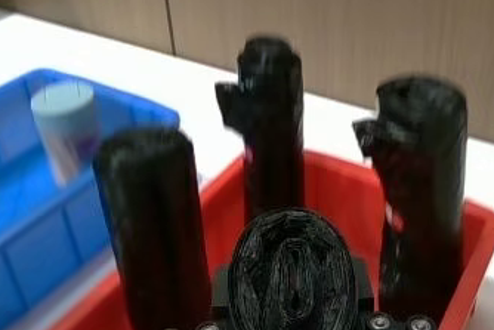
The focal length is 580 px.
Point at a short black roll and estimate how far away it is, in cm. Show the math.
Position in the image: (147, 172)
Edges: (115, 254), (204, 234)
Span in the image = √((204 - 115)² + (254 - 234)²) = 91 px
Physical span ≈ 4.2 cm
Distance = focal length · physical span / span in the image = 580 · 4.2 / 91 = 26.8 cm
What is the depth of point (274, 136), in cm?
36.0
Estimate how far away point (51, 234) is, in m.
0.384
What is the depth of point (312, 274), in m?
0.145
